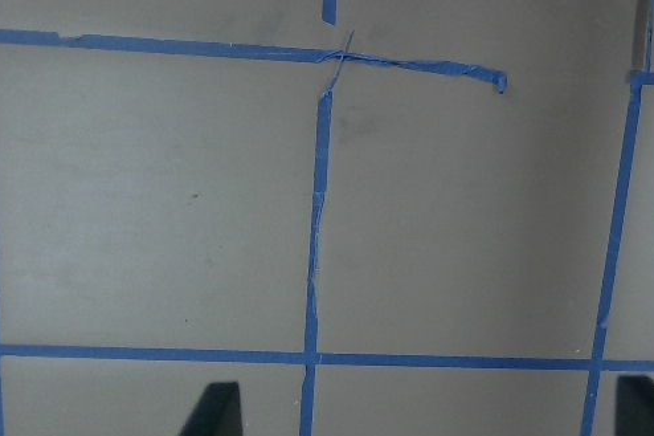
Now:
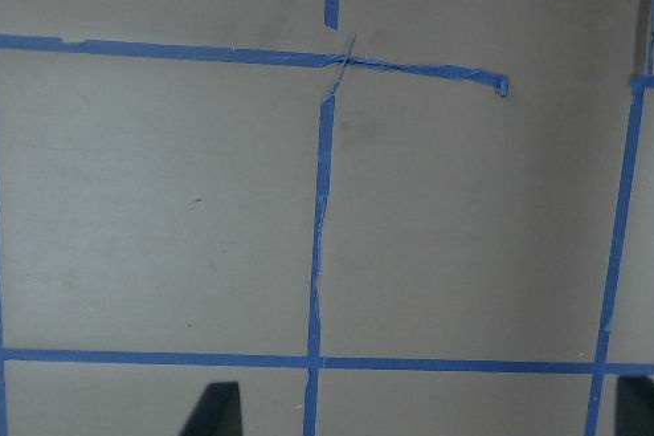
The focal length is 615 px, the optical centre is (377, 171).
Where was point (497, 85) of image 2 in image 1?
[495, 81]
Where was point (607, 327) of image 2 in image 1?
[603, 324]
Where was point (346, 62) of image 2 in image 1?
[343, 58]
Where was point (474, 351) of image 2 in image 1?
[472, 348]
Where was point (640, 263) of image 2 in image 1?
[637, 259]
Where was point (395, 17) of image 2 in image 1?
[393, 13]
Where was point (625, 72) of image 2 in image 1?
[623, 68]
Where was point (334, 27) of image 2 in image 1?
[332, 22]
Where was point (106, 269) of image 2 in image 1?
[103, 265]
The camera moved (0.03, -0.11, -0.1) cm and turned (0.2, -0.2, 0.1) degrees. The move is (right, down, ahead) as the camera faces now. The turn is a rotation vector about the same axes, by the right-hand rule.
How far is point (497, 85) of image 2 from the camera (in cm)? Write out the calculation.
Same point in image 1: (495, 81)
Lens distortion: small
With the camera's turn undone = (495, 81) rotated by (-0.2, 0.2, -0.1) degrees = (497, 83)
Shift in y = 83 - 85 = -2 px, too small to triangulate
Estimated depth ≈ 46.5 cm
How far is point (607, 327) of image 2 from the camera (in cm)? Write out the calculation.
Same point in image 1: (603, 324)
Lens distortion: small
With the camera's turn undone = (603, 324) rotated by (-0.2, 0.2, -0.1) degrees = (606, 326)
Shift in x = 606 - 607 = -1 px, too small to triangulate
Estimated depth ≈ 50.8 cm
